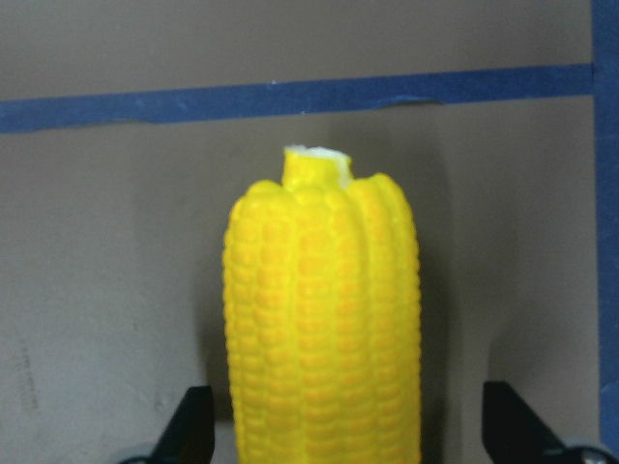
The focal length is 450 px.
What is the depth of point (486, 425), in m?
0.13
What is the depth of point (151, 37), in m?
0.13
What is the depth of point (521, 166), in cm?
14.2
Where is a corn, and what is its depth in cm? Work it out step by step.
Position in the image: (321, 265)
Opposite edges: (224, 307), (419, 303)
Apparent size = √((419 - 224)² + (307 - 303)²) = 195 px
Actual size ≈ 4.8 cm
Depth = focal length × actual size / apparent size = 450 × 4.8 / 195 = 11.1 cm
